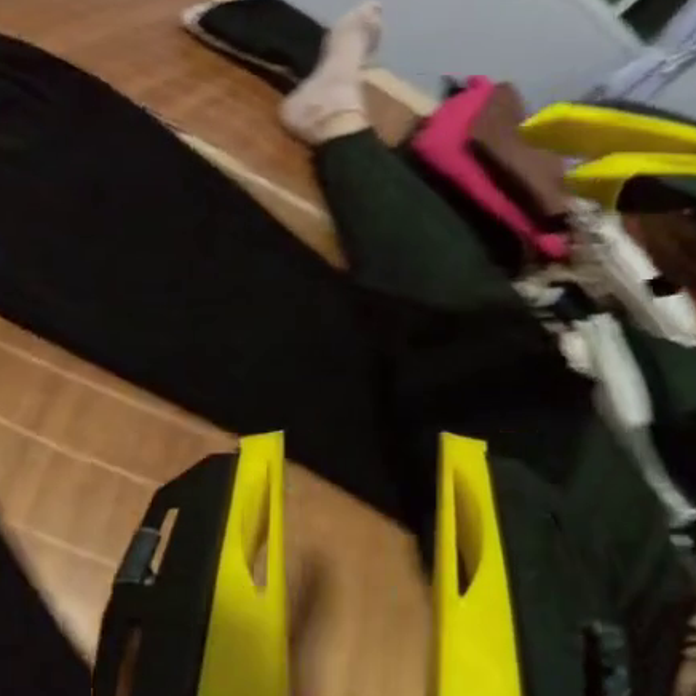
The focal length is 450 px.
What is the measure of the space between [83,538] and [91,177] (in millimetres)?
398

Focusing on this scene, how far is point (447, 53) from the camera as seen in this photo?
6.651 ft

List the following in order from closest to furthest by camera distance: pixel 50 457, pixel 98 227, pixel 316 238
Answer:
pixel 50 457
pixel 98 227
pixel 316 238

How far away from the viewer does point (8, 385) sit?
319 mm

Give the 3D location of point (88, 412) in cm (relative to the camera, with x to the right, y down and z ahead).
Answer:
(-22.4, 4.7, 34.9)

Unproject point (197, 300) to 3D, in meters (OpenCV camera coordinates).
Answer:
(-0.156, -0.053, 0.458)

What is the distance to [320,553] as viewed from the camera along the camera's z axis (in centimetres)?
39.1

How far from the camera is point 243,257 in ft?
1.717

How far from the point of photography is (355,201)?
680 millimetres

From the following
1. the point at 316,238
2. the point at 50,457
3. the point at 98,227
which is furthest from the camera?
the point at 316,238

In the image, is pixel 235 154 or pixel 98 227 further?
pixel 235 154

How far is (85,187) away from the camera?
0.454 meters

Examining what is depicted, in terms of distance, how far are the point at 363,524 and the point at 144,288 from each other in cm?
32.8

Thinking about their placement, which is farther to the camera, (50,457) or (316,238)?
(316,238)

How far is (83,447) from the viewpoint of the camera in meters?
0.329

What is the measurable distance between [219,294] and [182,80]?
519 millimetres

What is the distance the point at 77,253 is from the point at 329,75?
573 millimetres

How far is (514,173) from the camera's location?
0.776 meters

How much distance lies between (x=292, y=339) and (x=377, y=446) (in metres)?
0.151

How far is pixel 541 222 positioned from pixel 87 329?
78.2 cm

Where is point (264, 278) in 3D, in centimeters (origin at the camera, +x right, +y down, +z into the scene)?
(-9.7, -8.3, 52.4)

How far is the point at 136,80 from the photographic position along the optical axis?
2.150 feet
